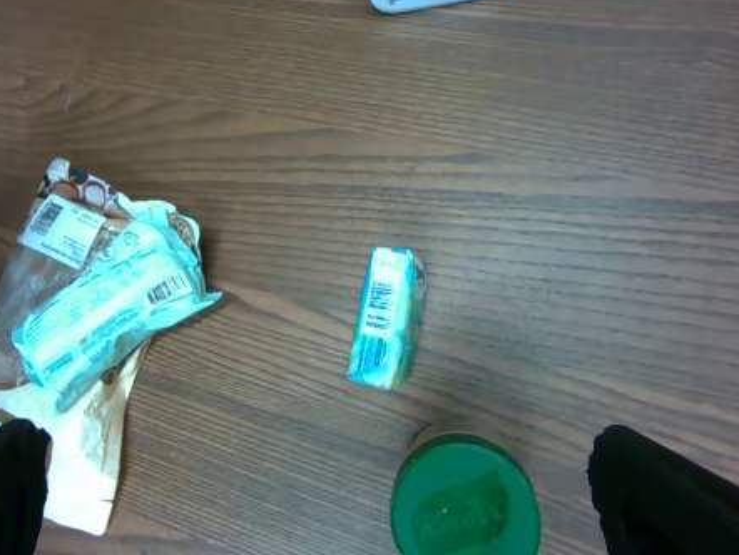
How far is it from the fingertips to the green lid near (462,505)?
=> Estimated at 6.7 inches.
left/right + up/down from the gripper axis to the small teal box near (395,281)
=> Shift 1.3 inches right and 2.5 inches down.
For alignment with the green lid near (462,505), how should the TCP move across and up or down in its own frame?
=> Move 2.2 inches right and 5.0 inches down.
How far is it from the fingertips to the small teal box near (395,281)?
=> Estimated at 7.9 inches.
